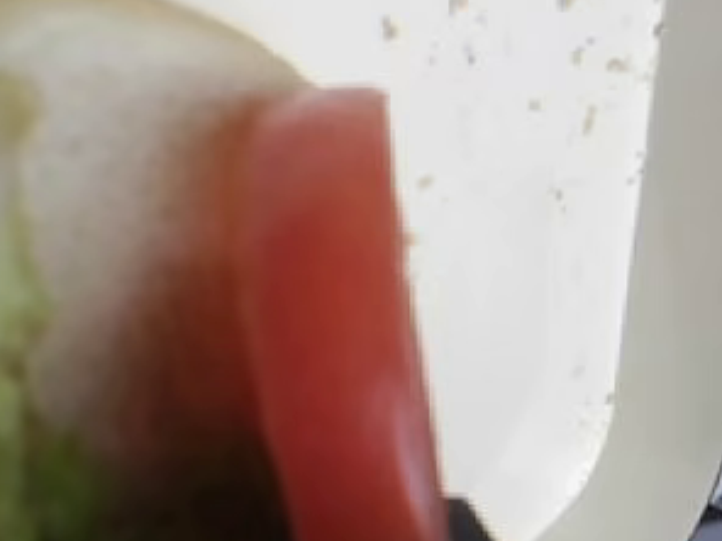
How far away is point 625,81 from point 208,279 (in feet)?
0.39

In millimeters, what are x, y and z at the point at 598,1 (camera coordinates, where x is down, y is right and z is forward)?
(-43, 38, 194)

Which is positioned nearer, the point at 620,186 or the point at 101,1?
the point at 101,1

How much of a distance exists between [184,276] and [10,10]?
0.095ft

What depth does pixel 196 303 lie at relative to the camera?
11.6cm

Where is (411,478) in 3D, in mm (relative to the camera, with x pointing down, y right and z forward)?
(15, 4, 84)

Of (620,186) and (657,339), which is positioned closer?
(620,186)

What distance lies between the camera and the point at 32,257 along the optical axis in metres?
0.10

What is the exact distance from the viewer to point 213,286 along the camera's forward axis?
11.7 cm

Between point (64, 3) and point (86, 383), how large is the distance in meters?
0.03

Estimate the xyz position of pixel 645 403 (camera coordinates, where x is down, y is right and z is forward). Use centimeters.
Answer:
(2.9, 6.2, 25.9)

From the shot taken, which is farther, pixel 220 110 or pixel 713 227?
pixel 713 227

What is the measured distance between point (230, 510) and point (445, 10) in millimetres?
75

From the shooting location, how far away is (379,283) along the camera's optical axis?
0.08 m

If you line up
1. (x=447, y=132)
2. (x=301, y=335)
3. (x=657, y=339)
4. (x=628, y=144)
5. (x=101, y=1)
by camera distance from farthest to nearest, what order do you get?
(x=657, y=339) > (x=628, y=144) > (x=447, y=132) > (x=101, y=1) > (x=301, y=335)

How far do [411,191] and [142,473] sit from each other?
73 mm

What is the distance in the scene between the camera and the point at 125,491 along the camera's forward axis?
0.11m

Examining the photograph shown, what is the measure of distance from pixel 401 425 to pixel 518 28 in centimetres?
10.9

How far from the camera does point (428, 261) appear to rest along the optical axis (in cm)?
18.4

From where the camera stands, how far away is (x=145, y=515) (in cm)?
11.4

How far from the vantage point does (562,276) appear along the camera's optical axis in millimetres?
221

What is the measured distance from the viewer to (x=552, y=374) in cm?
23.3

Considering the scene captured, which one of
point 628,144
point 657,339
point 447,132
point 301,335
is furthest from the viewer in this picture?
point 657,339
